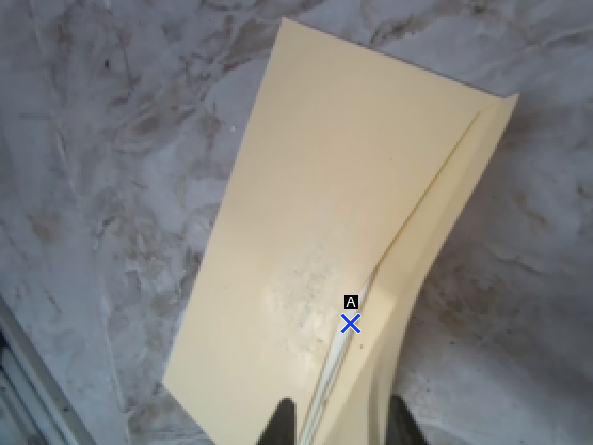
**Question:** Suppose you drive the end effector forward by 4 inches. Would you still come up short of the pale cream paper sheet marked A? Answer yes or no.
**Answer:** No

